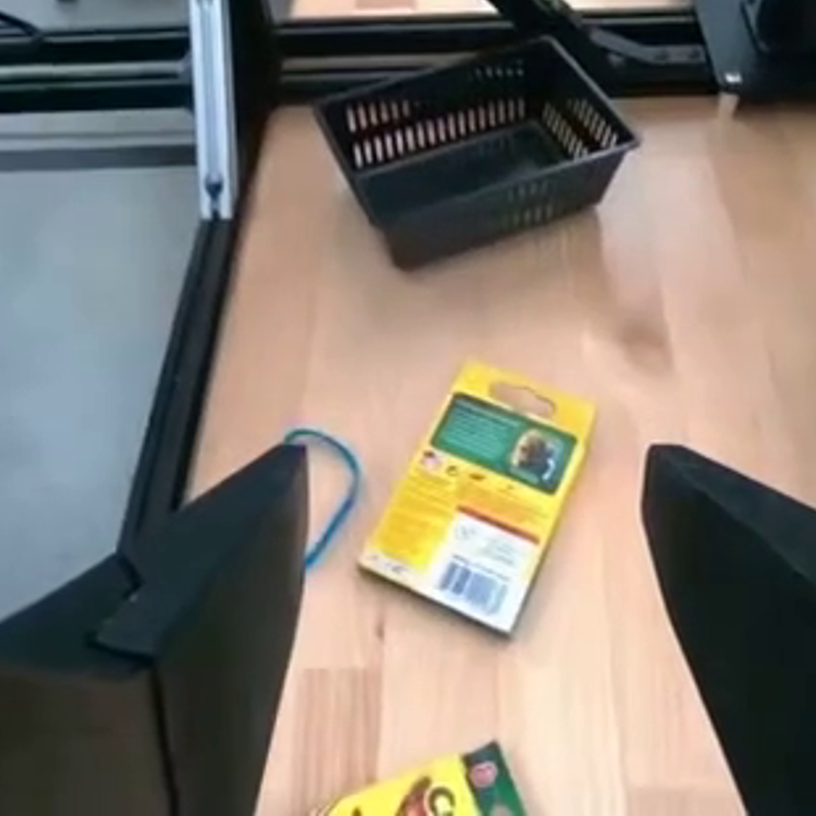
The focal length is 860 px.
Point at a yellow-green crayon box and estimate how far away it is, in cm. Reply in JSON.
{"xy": [459, 538], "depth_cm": 37.1}
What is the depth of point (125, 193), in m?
1.727
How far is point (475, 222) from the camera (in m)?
0.463
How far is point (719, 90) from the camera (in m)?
0.549
